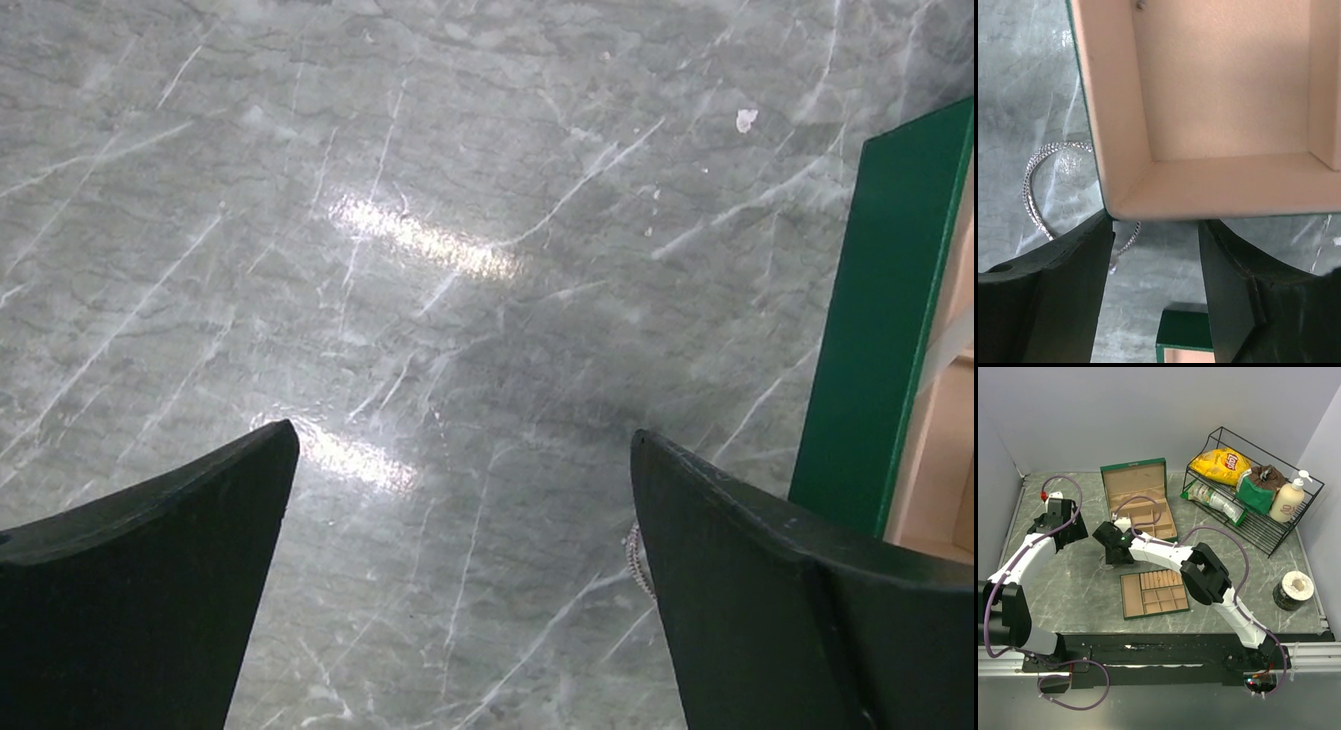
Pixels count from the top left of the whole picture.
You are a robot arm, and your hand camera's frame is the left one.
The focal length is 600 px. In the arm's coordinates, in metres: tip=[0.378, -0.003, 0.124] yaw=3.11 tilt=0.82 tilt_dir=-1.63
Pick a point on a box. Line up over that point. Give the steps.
Box: at (883, 337)
Spot straight below the gripper: (464, 392)
Offset right in the image ≈ 0.156 m
Offset up in the image ≈ 0.028 m
Image right, in the arm's axes = (cos(yaw), sin(yaw)) = (cos(3.11), sin(3.11)) = (-1.000, 0.032)
Image up, in the arm's axes = (-sin(yaw), cos(yaw)) = (-0.032, -1.000)
Move = offset right · image right + offset up · image up = 0.156 · (-1.000, 0.032) + 0.028 · (-0.032, -1.000) = (-0.157, -0.023) m
Goal = tip + move = (0.378, -0.003) + (-0.157, -0.023) = (0.221, -0.026) m
Length of the move = √((-0.157)² + (-0.023)²) = 0.159 m
Lined up already (within 0.02 m)? 0.159 ≥ 0.02, so no
